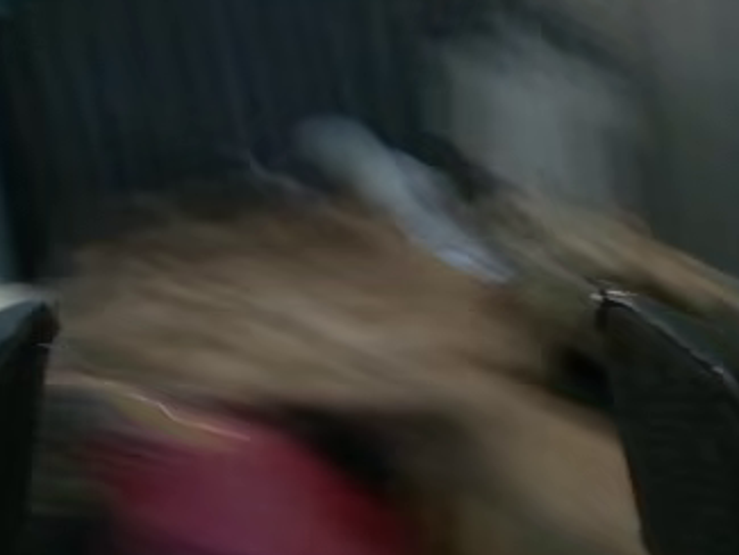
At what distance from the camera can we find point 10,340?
8.8 centimetres

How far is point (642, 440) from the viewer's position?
0.330 ft

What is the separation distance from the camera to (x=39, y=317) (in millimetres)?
98

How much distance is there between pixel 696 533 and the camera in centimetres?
8.9

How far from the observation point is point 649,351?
0.328 ft

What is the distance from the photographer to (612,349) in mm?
108
